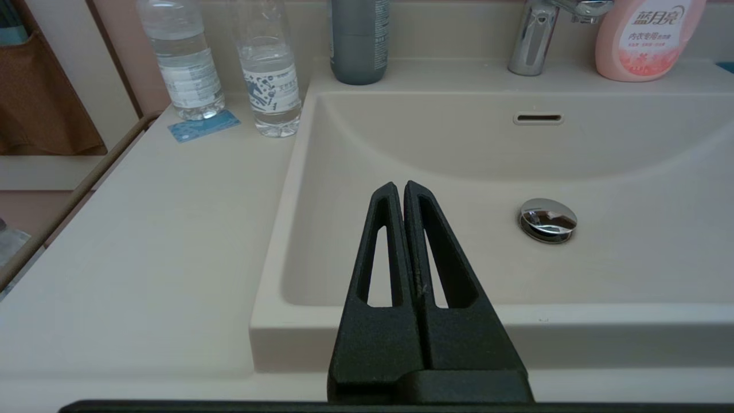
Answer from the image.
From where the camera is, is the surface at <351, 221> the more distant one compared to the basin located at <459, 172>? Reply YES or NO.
NO
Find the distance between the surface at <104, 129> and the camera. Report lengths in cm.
~60.5 cm
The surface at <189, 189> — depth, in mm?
~395 mm
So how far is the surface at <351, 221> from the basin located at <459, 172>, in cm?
~18.7 cm
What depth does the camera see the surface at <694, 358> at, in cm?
~24.9 cm
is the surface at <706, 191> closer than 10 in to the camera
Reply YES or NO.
NO
